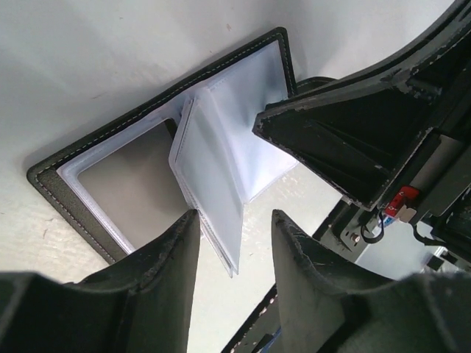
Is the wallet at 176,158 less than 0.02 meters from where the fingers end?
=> no
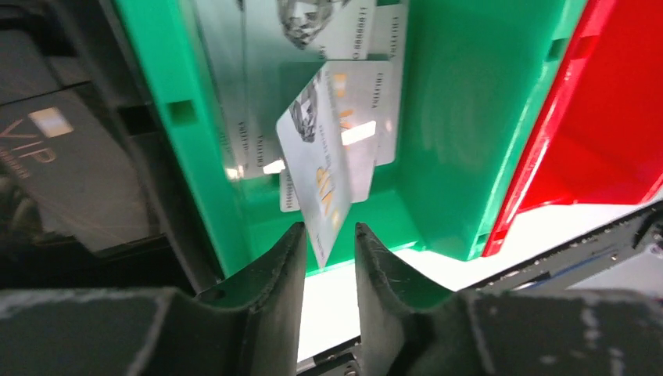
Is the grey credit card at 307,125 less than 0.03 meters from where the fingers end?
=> no
